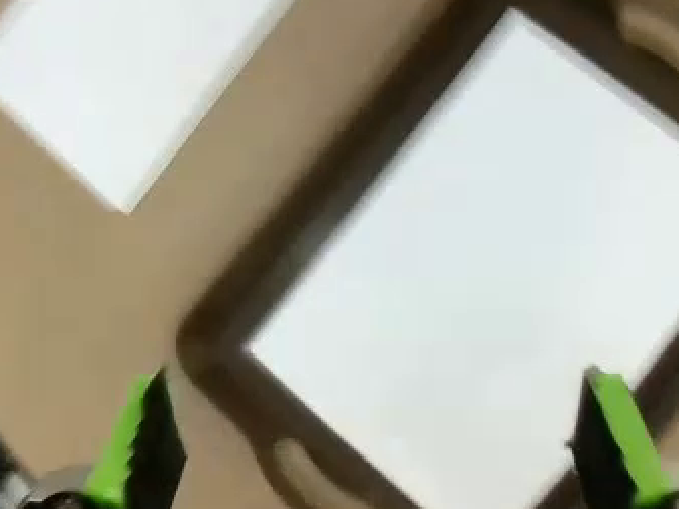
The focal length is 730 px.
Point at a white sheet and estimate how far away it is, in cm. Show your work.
Pixel: (546, 229)
Edges: (368, 458), (646, 104)
Span in the image = √((646 − 368)² + (458 − 104)²) = 450 px
True span ≈ 30.3 cm
Distance from the camera = focal length × true span ÷ span in the image = 730 × 30.3 ÷ 450 = 49.2 cm
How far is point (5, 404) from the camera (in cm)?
51.0
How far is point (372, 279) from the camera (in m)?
0.48
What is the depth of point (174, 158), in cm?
53.3
